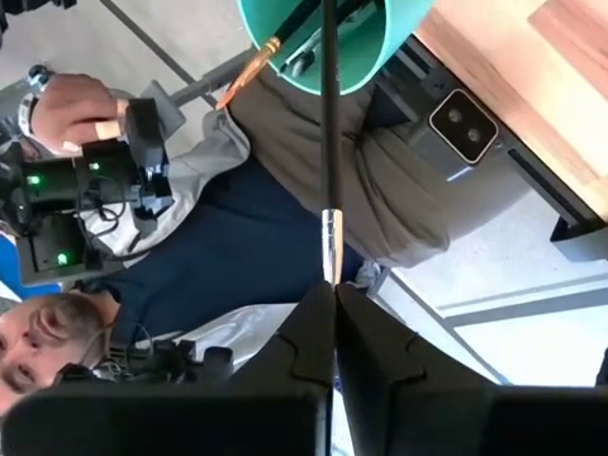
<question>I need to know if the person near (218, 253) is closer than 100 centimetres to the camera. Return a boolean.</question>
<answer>true</answer>
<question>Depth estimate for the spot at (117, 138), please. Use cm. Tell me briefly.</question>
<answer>The distance from the camera to the spot at (117, 138) is 44.4 centimetres.</answer>
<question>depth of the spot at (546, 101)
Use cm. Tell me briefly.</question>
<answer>Looking through the camera, the spot at (546, 101) is about 26.4 centimetres away.</answer>
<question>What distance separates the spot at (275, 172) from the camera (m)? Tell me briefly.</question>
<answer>The range from the camera to the spot at (275, 172) is 0.722 metres.</answer>
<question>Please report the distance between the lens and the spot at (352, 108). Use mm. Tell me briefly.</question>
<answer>Measured from the camera, the spot at (352, 108) is 681 millimetres away.</answer>
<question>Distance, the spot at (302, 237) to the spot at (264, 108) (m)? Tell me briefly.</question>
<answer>The Euclidean distance from the spot at (302, 237) to the spot at (264, 108) measures 0.242 metres.</answer>
